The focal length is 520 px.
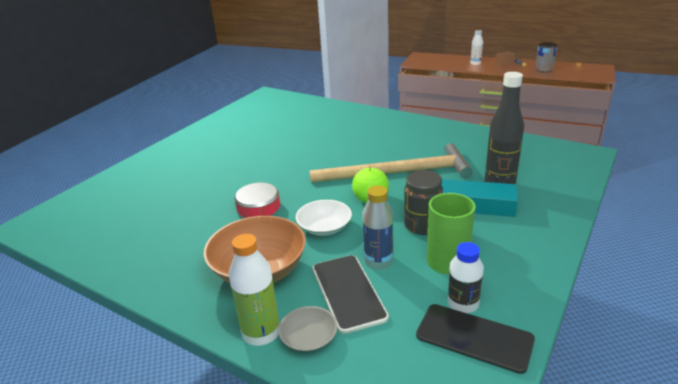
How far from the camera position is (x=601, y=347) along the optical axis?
1528 mm

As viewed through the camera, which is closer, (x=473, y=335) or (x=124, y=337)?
(x=473, y=335)

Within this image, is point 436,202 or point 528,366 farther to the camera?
point 436,202

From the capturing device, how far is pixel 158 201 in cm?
105.2

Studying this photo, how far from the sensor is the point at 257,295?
0.67m

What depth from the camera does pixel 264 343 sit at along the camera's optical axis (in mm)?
713

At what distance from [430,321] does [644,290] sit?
1340 mm

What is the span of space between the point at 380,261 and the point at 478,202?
0.23m

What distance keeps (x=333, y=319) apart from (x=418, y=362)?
0.13m

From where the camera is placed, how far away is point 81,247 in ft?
3.06

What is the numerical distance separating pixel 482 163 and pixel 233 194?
0.53 meters

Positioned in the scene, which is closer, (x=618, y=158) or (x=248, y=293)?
(x=248, y=293)

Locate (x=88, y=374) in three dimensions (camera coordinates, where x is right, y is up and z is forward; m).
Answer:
(-0.749, -0.546, 1.549)

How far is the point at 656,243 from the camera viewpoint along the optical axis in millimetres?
1919

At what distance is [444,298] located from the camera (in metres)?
0.77

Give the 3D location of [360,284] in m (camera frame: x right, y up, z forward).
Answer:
(0.034, -0.142, 0.795)

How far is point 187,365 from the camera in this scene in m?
1.56
